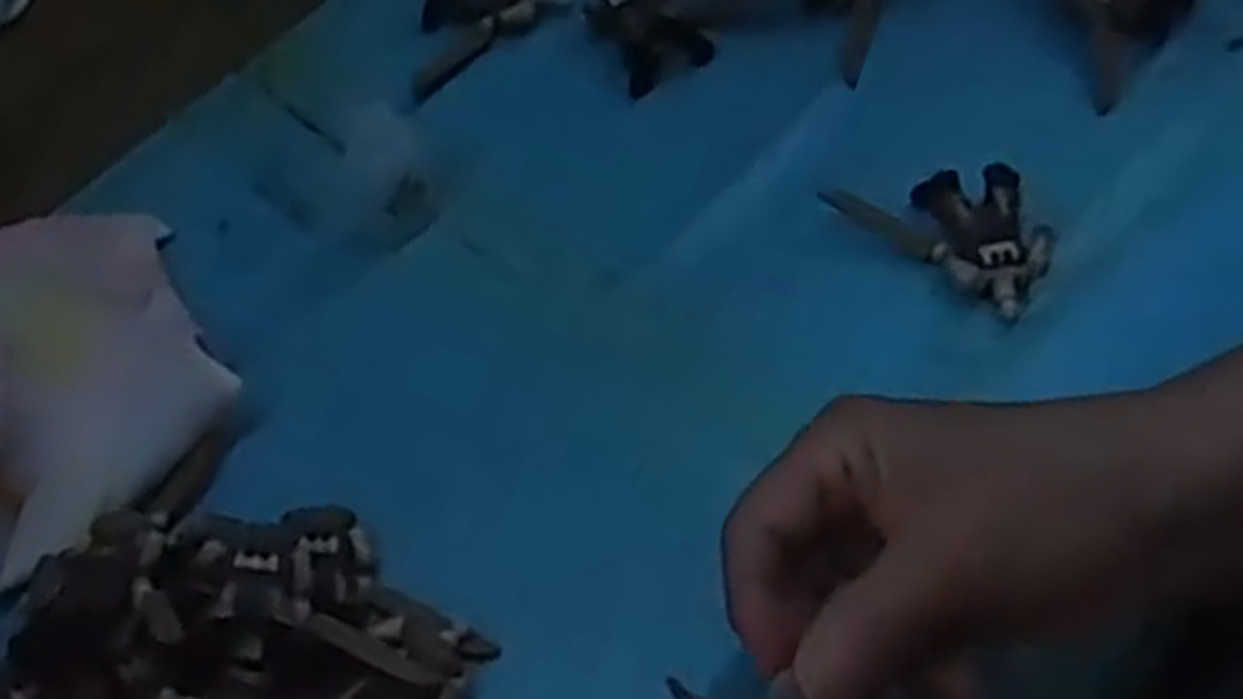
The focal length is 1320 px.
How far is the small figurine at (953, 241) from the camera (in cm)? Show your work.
Edge pixels: (822, 190), (1018, 317)
Real size: about 8.5 cm
Size in pixels = sqrt((1018 - 822)^2 + (317 - 190)^2) = 234 px
Distance = focal length * real size / size in pixels = 1320 * 8.5 / 234 = 47.9 cm
